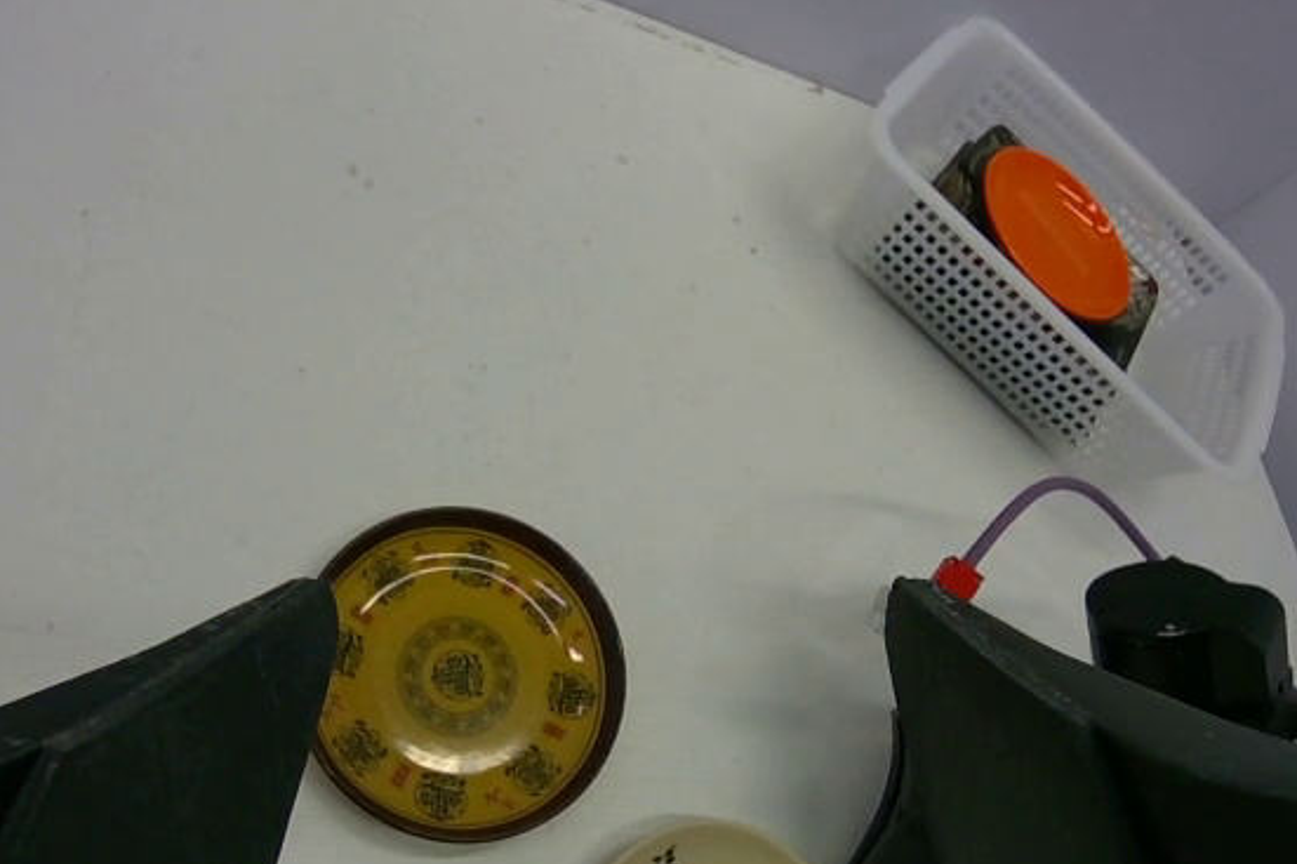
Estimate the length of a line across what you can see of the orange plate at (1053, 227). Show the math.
Actual size: about 14.5 cm
Edges: (992, 161), (1125, 307)
Apparent size = sqrt((1125 - 992)^2 + (307 - 161)^2) = 197 px
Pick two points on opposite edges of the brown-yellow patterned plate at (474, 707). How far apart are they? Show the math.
Actual size: about 14.6 cm
Edges: (463, 838), (482, 511)
Apparent size = sqrt((482 - 463)^2 + (838 - 511)^2) = 328 px
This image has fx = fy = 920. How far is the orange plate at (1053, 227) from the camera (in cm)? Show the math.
Depth = focal length * actual size / apparent size = 920 * 14.5 / 197 = 67.7 cm
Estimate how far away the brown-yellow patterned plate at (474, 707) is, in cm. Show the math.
Depth = focal length * actual size / apparent size = 920 * 14.6 / 328 = 41.0 cm
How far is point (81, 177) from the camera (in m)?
0.43
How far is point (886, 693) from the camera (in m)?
0.51
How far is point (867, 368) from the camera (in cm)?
62.3
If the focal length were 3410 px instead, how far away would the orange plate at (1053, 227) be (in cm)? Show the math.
Depth = focal length * actual size / apparent size = 3410 * 14.5 / 197 = 251.0 cm
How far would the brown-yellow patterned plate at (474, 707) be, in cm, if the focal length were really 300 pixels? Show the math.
Depth = focal length * actual size / apparent size = 300 * 14.6 / 328 = 13.4 cm
